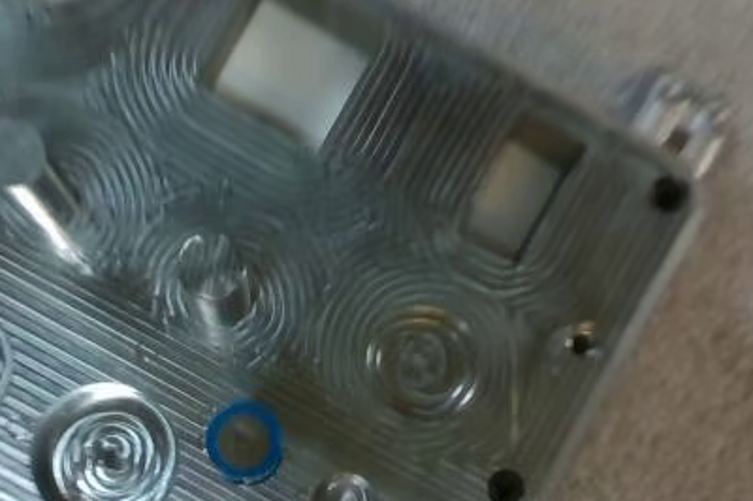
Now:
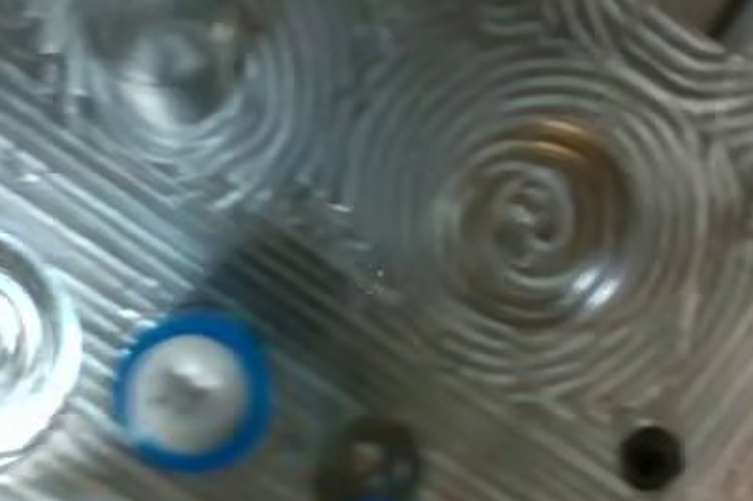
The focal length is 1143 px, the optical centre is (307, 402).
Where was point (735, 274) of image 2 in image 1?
[537, 382]
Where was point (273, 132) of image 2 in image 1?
[276, 325]
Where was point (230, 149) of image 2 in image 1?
[253, 335]
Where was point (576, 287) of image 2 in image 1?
[451, 396]
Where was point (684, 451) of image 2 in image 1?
[524, 483]
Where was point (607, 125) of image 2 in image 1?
[455, 307]
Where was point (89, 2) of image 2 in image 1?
[175, 268]
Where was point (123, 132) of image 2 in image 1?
[196, 331]
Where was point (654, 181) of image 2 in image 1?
[486, 334]
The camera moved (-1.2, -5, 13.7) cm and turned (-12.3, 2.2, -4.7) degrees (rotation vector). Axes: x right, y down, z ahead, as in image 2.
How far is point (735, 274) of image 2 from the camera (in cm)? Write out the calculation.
In image 1: (537, 382)
Lens distortion: small
Without the rotation = (537, 382) rotated by (12.3, -2.2, 4.7) degrees = (508, 151)
Disparity in x = 508 − 735 = -227 px
Pixels from centre = 508 − 307 = 201 px
Depth = (focal length × move right − pixels from centre × move ahead) / disparity = (1143 × (-1.2) − 201 × 13.7) / (-227) = (-1371.6 − 2753.7) / (-227) = -4125.3 / (-227) = 18.2 cm
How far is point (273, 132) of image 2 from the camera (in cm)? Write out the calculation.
In image 1: (276, 325)
Lens distortion: small
Without the rotation = (276, 325) rotated by (12.3, -2.2, 4.7) degrees = (247, 67)
Disparity in y = 67 − 132 = -65 px
Pixels from centre = 67 − 402 = -335 px
Depth = (focal length × move down − pixels from centre × move ahead) / disparity = (1143 × (-5) − (-335) × 13.7) / (-65) = (-5715 − (-4589.5)) / (-65) = -1125.5 / (-65) = 17.3 cm
